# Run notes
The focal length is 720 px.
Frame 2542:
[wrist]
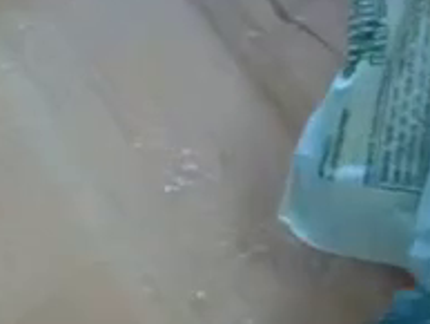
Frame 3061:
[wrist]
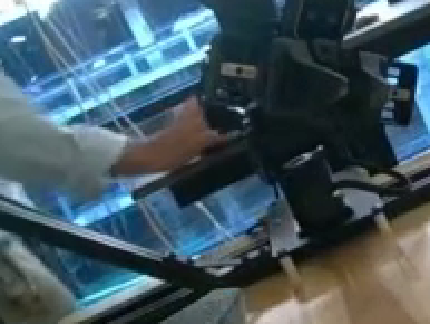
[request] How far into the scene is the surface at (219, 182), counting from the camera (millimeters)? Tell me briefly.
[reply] Around 1067 mm.
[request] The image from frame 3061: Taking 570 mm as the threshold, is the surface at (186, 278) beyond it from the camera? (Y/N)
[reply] Y
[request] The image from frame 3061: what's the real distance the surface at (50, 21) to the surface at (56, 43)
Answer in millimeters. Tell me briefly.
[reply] Best guess: 97 mm.
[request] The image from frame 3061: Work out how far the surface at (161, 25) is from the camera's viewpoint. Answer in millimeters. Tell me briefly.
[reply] Close to 3330 mm.
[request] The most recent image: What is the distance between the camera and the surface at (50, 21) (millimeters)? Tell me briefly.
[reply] Looks like 3415 mm.
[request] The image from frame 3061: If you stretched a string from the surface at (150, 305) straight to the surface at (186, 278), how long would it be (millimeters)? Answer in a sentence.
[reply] I get 48 mm.
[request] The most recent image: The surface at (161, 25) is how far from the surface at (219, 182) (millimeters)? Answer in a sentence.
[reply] It comes to 2356 mm.
